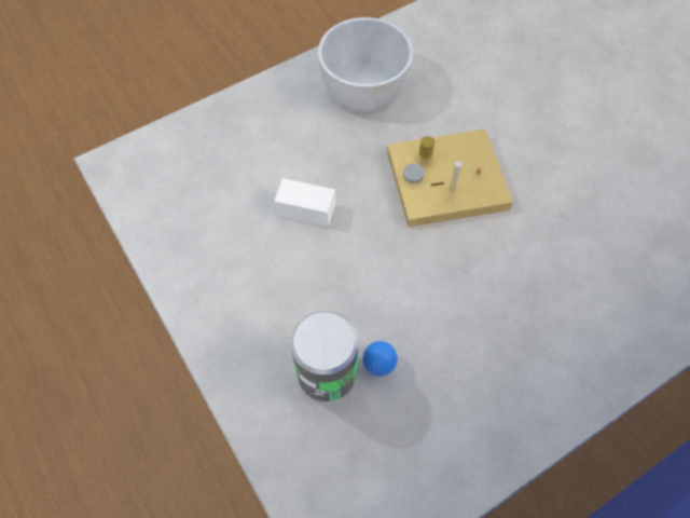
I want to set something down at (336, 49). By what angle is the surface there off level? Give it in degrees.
80

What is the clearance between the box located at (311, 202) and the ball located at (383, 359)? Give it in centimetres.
19

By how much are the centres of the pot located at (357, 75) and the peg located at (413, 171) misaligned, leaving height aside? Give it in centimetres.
19

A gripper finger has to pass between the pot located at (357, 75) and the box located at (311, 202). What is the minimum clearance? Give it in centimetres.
15

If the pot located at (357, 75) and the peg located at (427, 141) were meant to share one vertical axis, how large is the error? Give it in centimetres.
17

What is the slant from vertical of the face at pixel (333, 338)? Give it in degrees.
90

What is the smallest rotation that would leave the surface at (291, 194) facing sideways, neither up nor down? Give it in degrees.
90

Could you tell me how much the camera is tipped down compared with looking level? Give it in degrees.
61

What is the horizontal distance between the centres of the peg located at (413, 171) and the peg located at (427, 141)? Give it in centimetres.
4

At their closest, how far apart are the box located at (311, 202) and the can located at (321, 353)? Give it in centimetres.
17

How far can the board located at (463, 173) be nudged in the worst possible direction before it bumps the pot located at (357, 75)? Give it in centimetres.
7

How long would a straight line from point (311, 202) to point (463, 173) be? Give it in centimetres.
22

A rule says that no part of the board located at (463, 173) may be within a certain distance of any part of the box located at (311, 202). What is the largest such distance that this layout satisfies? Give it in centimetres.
9

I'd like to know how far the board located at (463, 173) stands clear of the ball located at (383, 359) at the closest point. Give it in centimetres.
18

